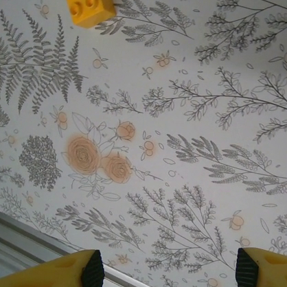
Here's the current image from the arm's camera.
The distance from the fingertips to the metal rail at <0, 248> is 357 mm.
